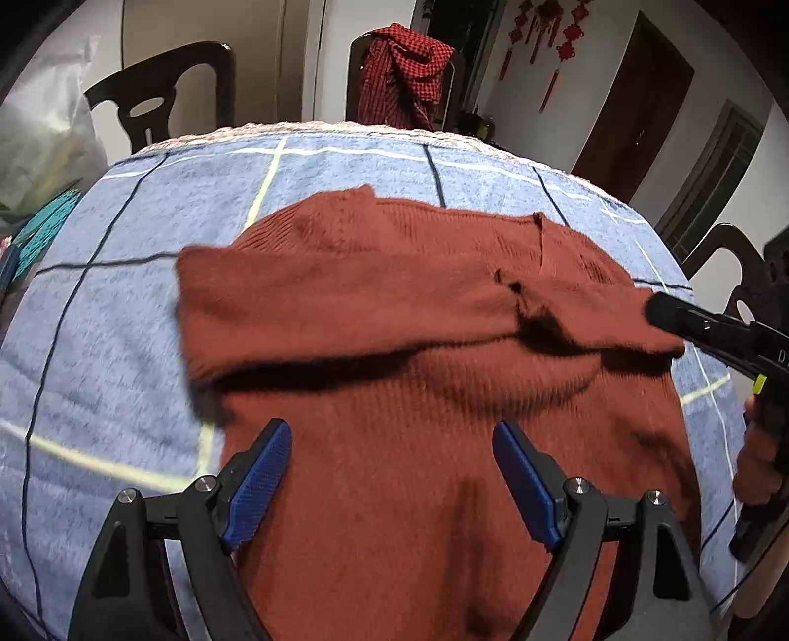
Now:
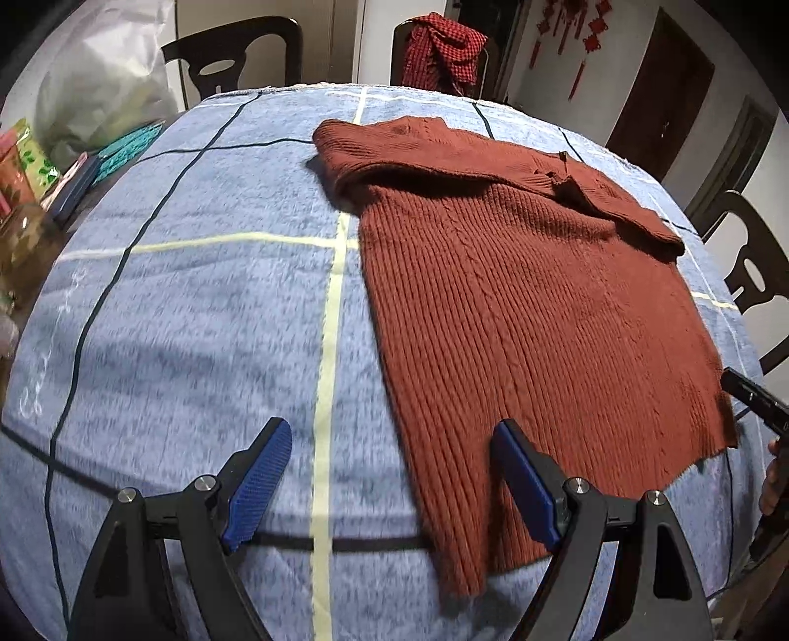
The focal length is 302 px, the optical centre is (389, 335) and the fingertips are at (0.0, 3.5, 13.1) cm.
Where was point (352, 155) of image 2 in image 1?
[211, 319]
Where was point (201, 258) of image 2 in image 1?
[82, 483]
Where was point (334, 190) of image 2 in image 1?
[191, 384]
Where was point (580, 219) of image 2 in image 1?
[550, 379]
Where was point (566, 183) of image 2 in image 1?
[537, 316]
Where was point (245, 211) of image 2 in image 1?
[108, 414]
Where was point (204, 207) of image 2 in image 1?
[76, 390]
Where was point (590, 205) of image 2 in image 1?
[568, 341]
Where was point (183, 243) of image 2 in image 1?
[65, 453]
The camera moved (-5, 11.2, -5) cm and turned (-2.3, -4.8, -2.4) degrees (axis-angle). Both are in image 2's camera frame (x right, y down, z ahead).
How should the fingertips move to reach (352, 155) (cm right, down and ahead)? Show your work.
In image 1: (211, 319)
Lens distortion: too large to triangulate
Depth by eye ~ 18.6 cm
Right of the camera ~ -2.6 cm
Down from the camera ~ -12.8 cm
Offset = (right, down, depth) - fingertips = (-2.6, -12.8, 18.6) - (0.0, 3.5, 13.1) = (-2.6, -16.3, 5.5) cm
Would closing now pinch that exact spot? no
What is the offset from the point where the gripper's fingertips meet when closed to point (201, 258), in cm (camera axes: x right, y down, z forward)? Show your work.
In image 1: (82, 483)
Lens distortion: too large to triangulate
Depth by eye ~ 14.6 cm
Right of the camera ~ -10.8 cm
Down from the camera ~ -4.4 cm
Offset = (right, down, depth) - fingertips = (-10.8, -4.4, 14.6) - (0.0, 3.5, 13.1) = (-10.8, -7.9, 1.5) cm
Would closing now pinch that exact spot? no
